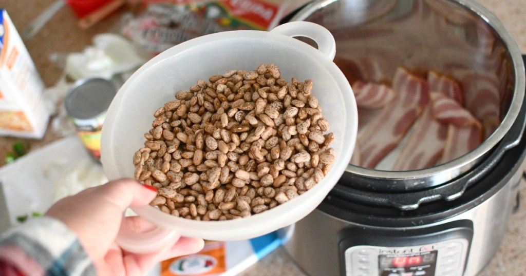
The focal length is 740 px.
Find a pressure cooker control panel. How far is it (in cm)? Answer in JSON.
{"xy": [408, 259], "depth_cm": 67.7}
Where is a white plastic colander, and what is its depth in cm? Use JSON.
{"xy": [212, 63], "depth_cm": 68.8}
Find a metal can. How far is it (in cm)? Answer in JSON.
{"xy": [89, 110], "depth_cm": 86.4}
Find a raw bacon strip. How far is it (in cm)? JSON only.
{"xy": [394, 118], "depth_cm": 91.1}
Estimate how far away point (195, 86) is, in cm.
67.6
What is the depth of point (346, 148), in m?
0.594
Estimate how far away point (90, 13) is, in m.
1.079
